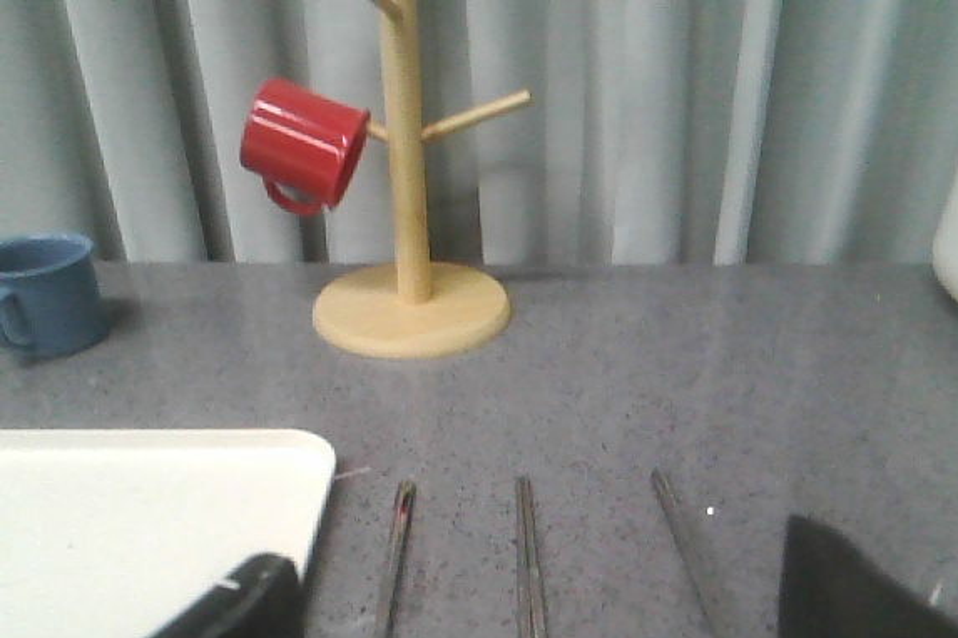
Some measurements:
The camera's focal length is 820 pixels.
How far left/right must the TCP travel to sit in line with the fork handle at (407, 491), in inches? 2.8 to the left
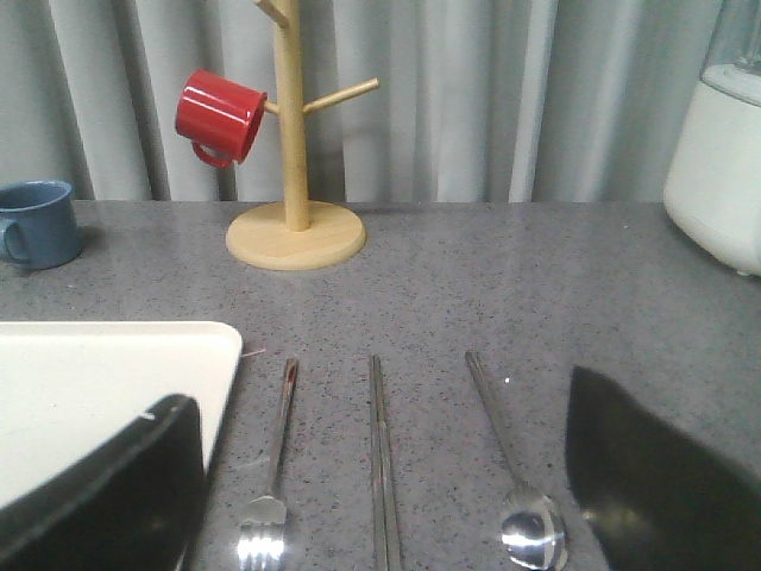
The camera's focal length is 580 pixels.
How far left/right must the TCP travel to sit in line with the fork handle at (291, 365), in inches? 2.8 to the left
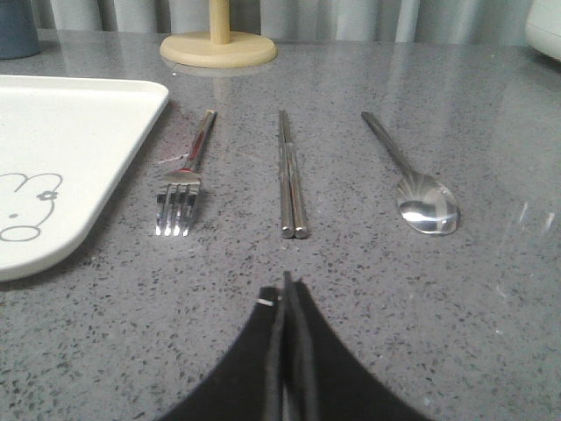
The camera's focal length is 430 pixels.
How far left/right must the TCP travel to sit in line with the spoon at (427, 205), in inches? 3.5 to the right
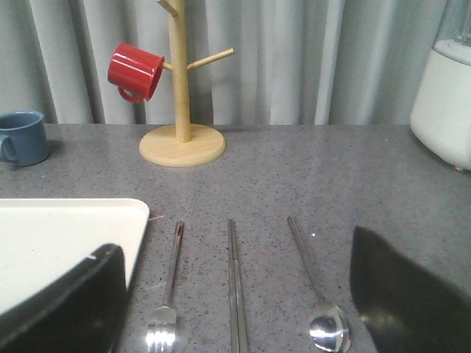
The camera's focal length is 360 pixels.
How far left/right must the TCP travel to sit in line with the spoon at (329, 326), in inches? 3.3 to the right
